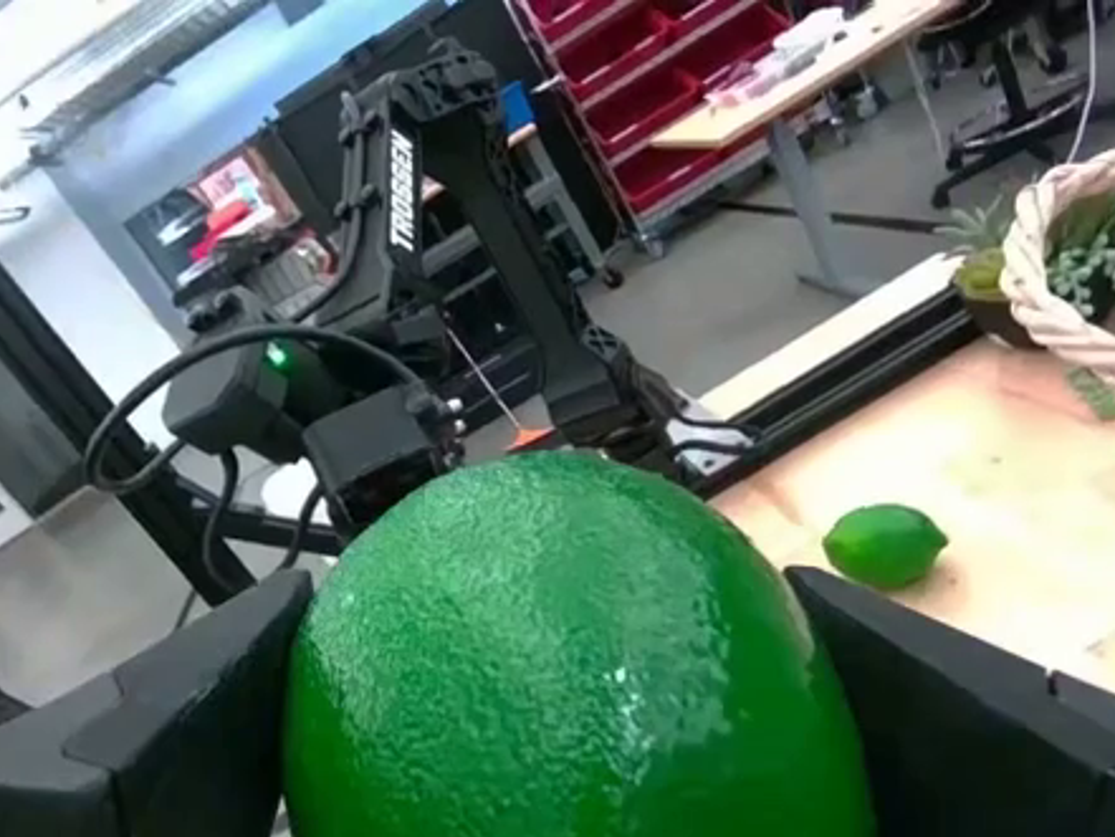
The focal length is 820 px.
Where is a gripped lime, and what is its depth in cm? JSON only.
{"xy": [575, 689], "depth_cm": 7.0}
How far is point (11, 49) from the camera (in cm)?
430.5
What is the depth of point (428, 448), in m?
0.328
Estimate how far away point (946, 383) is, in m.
0.640
